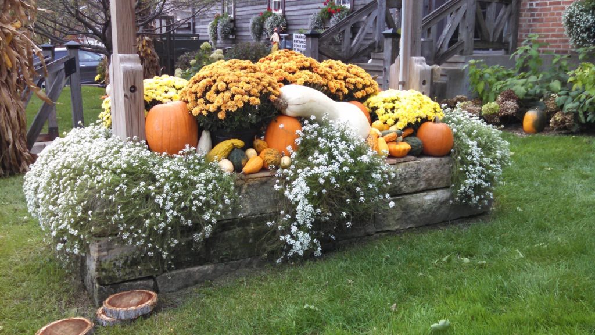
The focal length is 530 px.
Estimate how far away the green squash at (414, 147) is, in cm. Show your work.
Opposite edges: (410, 136), (418, 156)
Actual span ≈ 15.9 cm
Span in pixels = sqrt((418 - 410)^2 + (156 - 136)^2) = 22 px
Depth = focal length * actual span / span in pixels = 530 * 15.9 / 22 = 383.0 cm
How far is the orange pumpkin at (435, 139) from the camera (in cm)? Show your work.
Opposite edges: (416, 136), (453, 136)
Actual span ≈ 27.4 cm
Span in pixels = 453 - 416 = 37 px
Depth = focal length * actual span / span in pixels = 530 * 27.4 / 37 = 392.5 cm
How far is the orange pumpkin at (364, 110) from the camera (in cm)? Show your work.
Opposite edges: (349, 101), (371, 124)
Actual span ≈ 25.3 cm
Span in pixels = sqrt((371 - 349)^2 + (124 - 101)^2) = 32 px
Depth = focal length * actual span / span in pixels = 530 * 25.3 / 32 = 419.0 cm
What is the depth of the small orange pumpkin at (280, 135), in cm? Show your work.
Opposite edges: (291, 117), (282, 155)
Actual span ≈ 26.0 cm
Span in pixels = sqrt((291 - 282)^2 + (155 - 117)^2) = 39 px
Depth = focal length * actual span / span in pixels = 530 * 26.0 / 39 = 353.3 cm
